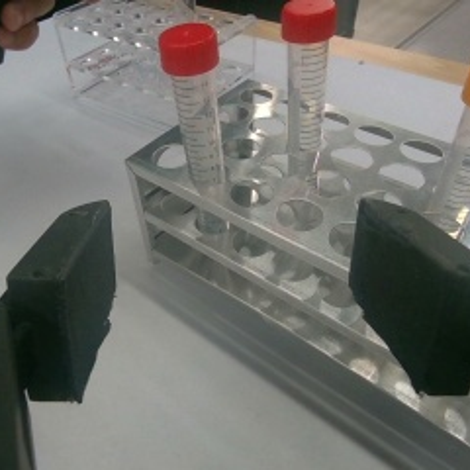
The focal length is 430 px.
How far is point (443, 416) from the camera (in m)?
0.164
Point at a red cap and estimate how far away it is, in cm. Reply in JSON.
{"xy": [187, 44], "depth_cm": 14.5}
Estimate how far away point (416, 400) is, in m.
0.168
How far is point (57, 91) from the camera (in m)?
0.420
